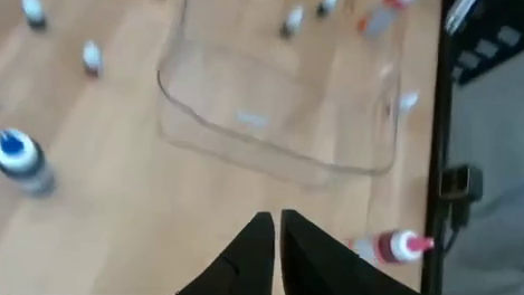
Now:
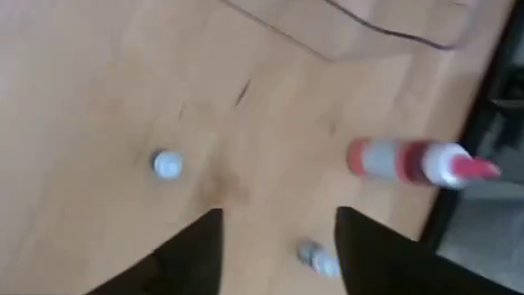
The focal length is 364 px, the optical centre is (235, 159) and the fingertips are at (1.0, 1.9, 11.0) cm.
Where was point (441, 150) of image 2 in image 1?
[399, 236]
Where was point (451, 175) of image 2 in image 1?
[408, 253]
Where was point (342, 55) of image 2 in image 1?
[323, 182]
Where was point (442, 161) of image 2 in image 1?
[401, 244]
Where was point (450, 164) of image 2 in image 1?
[406, 245]
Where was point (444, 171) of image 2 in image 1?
[403, 250]
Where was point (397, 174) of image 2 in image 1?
[377, 258]
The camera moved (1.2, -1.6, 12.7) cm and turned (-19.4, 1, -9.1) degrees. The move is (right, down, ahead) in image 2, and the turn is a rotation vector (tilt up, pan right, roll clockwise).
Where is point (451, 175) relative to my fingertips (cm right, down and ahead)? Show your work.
Same point in image 1: (408, 253)
Lens distortion: small
Without the rotation = (408, 253) rotated by (19.4, -1, 9.1) degrees = (387, 152)
Parallax in x = 387 - 451 = -64 px
Pixels from centre = 387 - 235 = 152 px
Depth = (focal length * move right - pixels from centre * move ahead) / parallax = (364 * 1.2 - 152 * 12.7) / (-64) = (436.8 - 1930.4) / (-64) = -1493.6 / (-64) = 23.3 cm
Right of the camera: about 14.0 cm
Down from the camera: about 1.0 cm
From the fingertips = (right, down, depth) - fingertips = (14.0, 1.0, 23.3) - (1.0, 1.9, 11.0) = (13.0, -0.9, 12.3) cm
If I closed now, would that point be between the fingertips? no
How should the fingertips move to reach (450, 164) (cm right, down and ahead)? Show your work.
Same point in image 1: (406, 245)
Lens distortion: small
Without the rotation = (406, 245) rotated by (19.4, -1, 9.1) degrees = (387, 145)
Parallax in x = 387 - 450 = -63 px
Pixels from centre = 387 - 235 = 152 px
Depth = (focal length * move right - pixels from centre * move ahead) / parallax = (364 * 1.2 - 152 * 12.7) / (-63) = (436.8 - 1930.4) / (-63) = -1493.6 / (-63) = 23.7 cm
Right of the camera: about 14.2 cm
Down from the camera: about 0.3 cm
From the fingertips = (right, down, depth) - fingertips = (14.2, 0.3, 23.7) - (1.0, 1.9, 11.0) = (13.2, -1.6, 12.7) cm
If I closed now, would that point be between the fingertips? no
